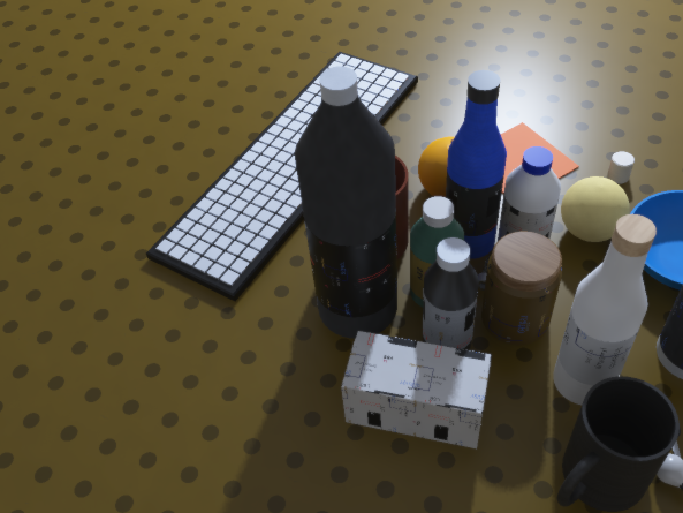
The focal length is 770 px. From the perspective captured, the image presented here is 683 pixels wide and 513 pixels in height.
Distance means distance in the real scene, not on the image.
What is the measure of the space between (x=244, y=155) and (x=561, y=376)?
0.48 m

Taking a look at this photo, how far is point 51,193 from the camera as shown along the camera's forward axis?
3.283 ft

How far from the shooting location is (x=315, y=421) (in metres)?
0.77

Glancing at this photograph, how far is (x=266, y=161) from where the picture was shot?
0.99 m

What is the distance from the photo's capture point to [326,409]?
77.8cm

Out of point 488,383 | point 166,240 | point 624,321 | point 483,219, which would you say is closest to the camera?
point 624,321

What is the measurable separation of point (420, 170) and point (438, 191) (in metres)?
0.03

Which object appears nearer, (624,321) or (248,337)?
(624,321)

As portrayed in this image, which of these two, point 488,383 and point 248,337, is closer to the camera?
point 488,383

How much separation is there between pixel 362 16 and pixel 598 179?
516mm

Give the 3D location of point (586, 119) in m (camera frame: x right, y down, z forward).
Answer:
(0.324, -0.181, 1.021)

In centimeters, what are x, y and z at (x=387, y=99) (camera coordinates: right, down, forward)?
(6.2, -21.2, 104.7)

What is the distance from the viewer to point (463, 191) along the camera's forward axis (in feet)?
2.65

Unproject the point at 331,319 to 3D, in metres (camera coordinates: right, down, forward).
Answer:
(-0.011, 0.067, 0.819)

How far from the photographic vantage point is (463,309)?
73.7 centimetres

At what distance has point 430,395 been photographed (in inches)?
27.56

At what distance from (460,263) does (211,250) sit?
1.072 ft

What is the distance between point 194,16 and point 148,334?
60.6cm

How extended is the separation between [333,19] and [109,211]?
47.9 cm

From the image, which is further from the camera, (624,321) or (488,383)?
(488,383)

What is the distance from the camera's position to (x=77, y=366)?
0.83m

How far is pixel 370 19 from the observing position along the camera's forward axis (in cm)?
119.7

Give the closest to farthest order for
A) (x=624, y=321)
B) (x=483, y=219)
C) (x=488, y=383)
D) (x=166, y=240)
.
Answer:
(x=624, y=321) < (x=488, y=383) < (x=483, y=219) < (x=166, y=240)
